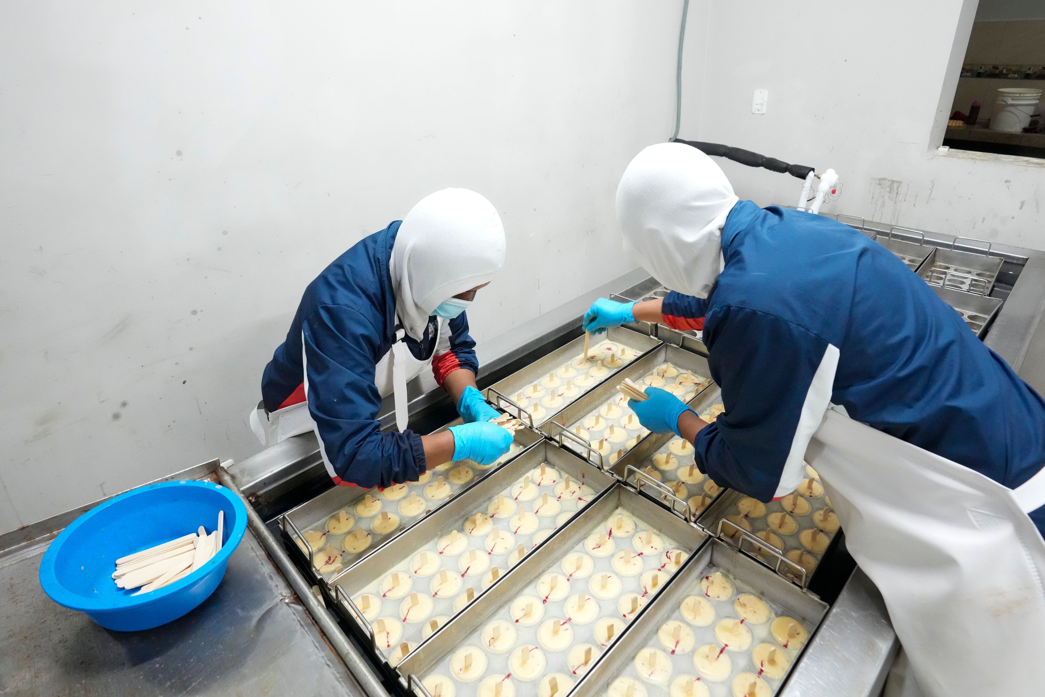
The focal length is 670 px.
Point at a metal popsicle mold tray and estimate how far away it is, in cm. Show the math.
Pixel: (463, 549)
Edges: (356, 624), (586, 463)
Size in pixels = √((586 − 356)² + (624 − 463)²) = 281 px
Actual size ≈ 53.1 cm
Depth = focal length × actual size / size in pixels = 670 × 53.1 / 281 = 126.6 cm
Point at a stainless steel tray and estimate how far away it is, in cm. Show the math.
Pixel: (447, 525)
Edges: (347, 619), (579, 458)
Size in pixels = √((579 − 347)² + (619 − 458)²) = 282 px
Actual size ≈ 54.3 cm
Depth = focal length × actual size / size in pixels = 670 × 54.3 / 282 = 129.0 cm
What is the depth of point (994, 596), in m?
0.98
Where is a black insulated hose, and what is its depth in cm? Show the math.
Pixel: (749, 158)
Edges: (674, 139), (814, 170)
Size in pixels = √((814 − 674)² + (170 − 139)²) = 143 px
Actual size ≈ 53.5 cm
Depth = focal length × actual size / size in pixels = 670 × 53.5 / 143 = 250.7 cm
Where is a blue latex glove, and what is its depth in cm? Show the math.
Pixel: (659, 411)
Edges: (628, 400), (680, 415)
Size in pixels = √((680 − 628)² + (415 − 400)²) = 54 px
Actual size ≈ 11.8 cm
Depth = focal length × actual size / size in pixels = 670 × 11.8 / 54 = 146.4 cm
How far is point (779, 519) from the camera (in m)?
1.34
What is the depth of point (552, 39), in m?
2.53
